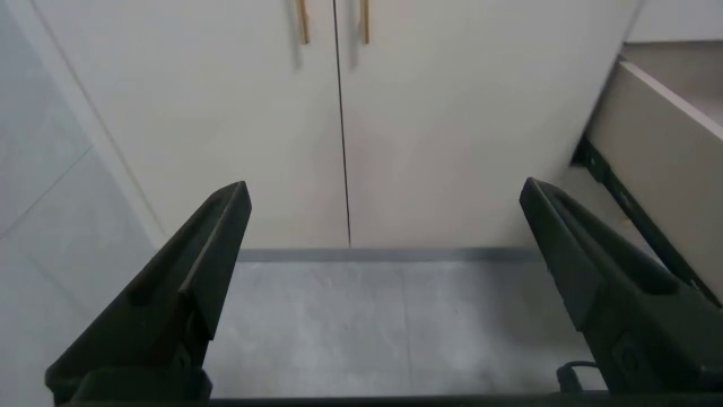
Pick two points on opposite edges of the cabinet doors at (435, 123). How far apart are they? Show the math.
Real span ~ 40.8 cm
Endpoints: (345, 123), (585, 123)
Span in pixels = 585 - 345 = 240 px
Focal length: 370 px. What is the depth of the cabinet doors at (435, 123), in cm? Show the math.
Depth = focal length * real span / span in pixels = 370 * 40.8 / 240 = 62.9 cm
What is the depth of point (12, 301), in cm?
49.5
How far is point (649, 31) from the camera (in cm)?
51.7
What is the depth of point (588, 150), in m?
0.641
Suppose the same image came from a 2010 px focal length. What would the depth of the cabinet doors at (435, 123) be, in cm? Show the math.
Depth = focal length * real span / span in pixels = 2010 * 40.8 / 240 = 341.7 cm
